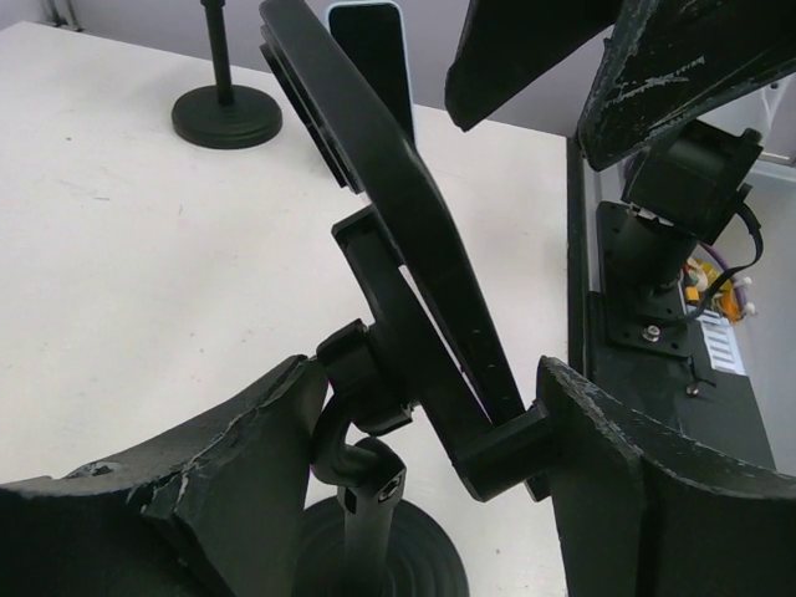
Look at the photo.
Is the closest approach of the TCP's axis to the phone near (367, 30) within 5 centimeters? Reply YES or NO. NO.
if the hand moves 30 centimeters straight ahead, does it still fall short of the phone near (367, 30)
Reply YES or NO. YES.
